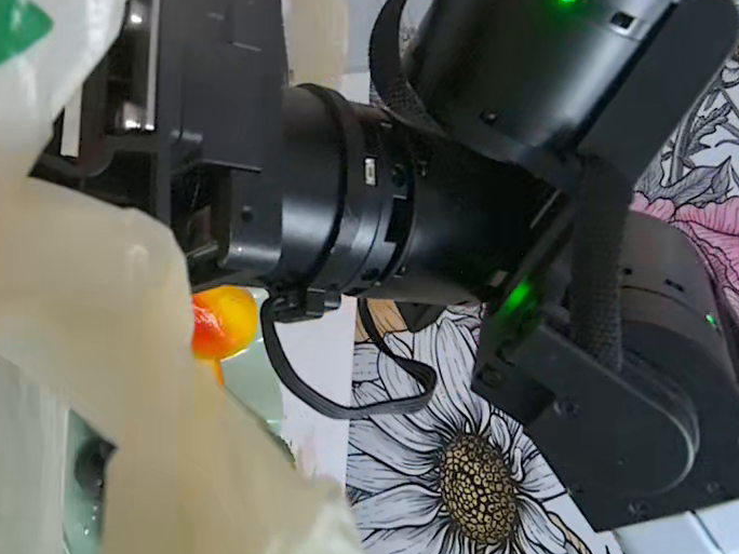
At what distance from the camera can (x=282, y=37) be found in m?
0.160

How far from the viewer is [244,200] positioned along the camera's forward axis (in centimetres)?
15.5

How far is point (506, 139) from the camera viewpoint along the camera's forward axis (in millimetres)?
197

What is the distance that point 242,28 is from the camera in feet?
0.501

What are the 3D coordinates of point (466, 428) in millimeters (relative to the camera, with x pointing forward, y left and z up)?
(873, -99, -152)

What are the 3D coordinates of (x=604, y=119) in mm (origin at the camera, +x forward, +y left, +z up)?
(194, -58, 39)

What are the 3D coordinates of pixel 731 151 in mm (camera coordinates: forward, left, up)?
(865, -389, 136)

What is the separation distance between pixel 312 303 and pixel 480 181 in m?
0.061

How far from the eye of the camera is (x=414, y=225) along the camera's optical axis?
0.693ft

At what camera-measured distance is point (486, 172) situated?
22.6 cm

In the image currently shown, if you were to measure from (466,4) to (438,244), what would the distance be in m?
0.065

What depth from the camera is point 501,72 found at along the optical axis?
0.615ft

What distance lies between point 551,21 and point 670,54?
29mm

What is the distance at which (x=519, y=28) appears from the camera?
18.0 centimetres

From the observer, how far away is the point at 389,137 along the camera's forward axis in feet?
0.686
